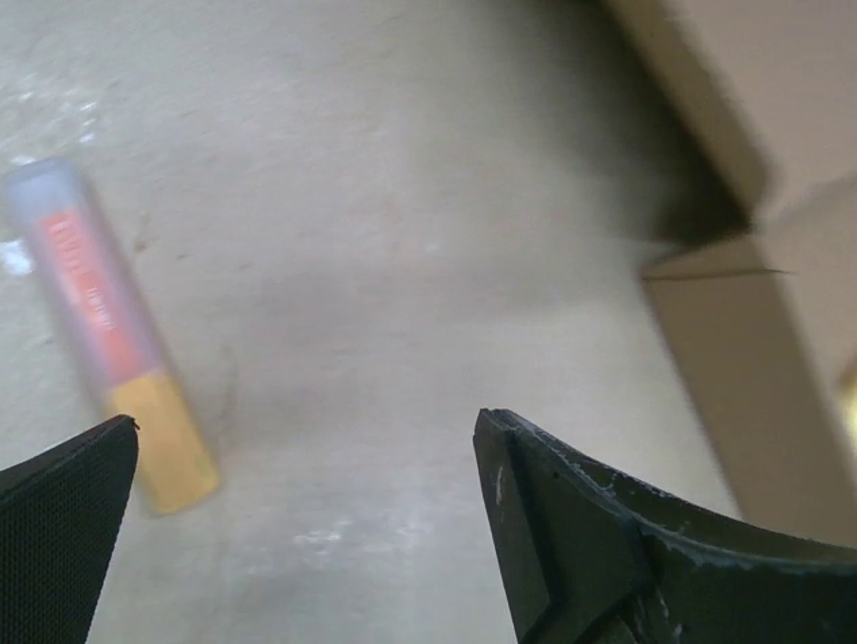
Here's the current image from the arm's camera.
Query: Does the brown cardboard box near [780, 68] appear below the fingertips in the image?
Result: No.
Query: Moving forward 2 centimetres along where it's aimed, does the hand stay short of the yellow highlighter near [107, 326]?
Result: Yes.
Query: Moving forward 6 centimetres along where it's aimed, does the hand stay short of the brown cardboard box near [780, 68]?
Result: Yes.
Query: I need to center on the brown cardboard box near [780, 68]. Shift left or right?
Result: Right.
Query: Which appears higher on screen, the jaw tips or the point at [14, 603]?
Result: The jaw tips.
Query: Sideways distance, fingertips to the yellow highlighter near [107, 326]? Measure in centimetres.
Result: 6.7 centimetres to the left.
